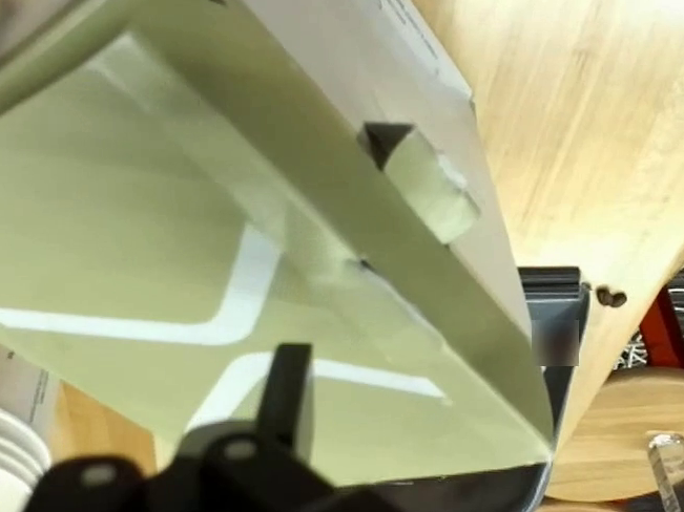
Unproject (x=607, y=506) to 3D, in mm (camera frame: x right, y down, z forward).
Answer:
(445, 420, 1250)

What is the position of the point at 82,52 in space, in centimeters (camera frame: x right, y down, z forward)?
(-4.5, -3.5, 13.9)

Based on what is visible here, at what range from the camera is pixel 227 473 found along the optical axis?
4.20 inches

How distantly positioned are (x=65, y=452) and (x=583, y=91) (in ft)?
1.349

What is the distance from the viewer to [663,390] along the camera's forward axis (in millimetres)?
1008

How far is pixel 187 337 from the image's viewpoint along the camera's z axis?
195 mm

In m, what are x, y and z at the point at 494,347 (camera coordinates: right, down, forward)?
(0.039, 0.023, 0.193)

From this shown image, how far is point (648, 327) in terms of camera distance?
3.506 feet

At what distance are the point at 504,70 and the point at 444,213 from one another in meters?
0.172

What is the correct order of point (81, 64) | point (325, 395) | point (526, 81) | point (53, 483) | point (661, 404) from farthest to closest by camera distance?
point (661, 404) → point (526, 81) → point (325, 395) → point (81, 64) → point (53, 483)

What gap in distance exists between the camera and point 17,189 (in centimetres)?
16.1

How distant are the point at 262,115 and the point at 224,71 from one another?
0.010m

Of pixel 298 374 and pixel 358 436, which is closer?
pixel 298 374

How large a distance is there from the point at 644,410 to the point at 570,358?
2.278 feet

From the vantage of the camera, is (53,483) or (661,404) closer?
(53,483)

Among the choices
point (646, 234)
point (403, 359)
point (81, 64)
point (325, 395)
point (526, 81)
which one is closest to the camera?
point (81, 64)

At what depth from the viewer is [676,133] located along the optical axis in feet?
1.147

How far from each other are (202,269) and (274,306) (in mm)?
19

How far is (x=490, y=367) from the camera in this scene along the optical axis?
190mm

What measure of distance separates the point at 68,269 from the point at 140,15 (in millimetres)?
68

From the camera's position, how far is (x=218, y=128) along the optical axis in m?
0.142

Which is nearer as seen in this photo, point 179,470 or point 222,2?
point 179,470

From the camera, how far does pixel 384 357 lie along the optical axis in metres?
0.185
